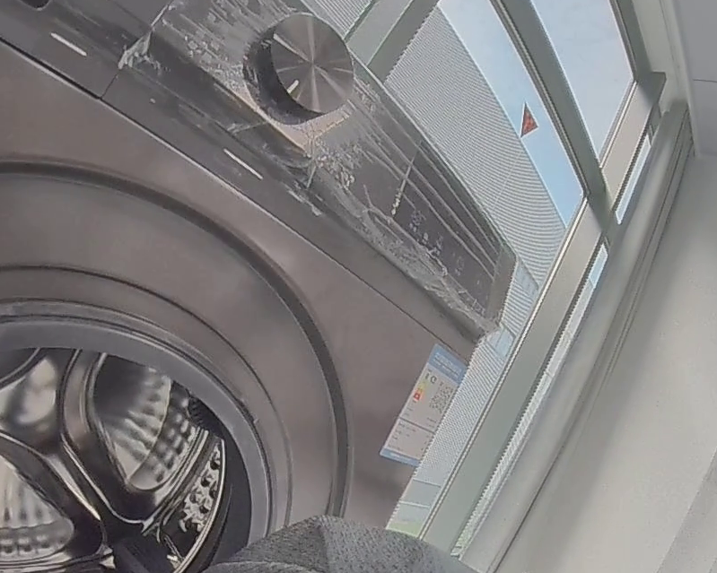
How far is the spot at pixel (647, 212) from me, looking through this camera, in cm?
roughly 231 cm

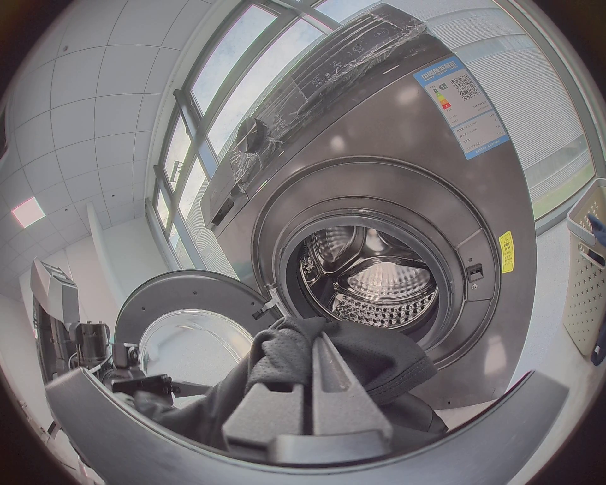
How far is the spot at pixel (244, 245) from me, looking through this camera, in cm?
roughly 36 cm

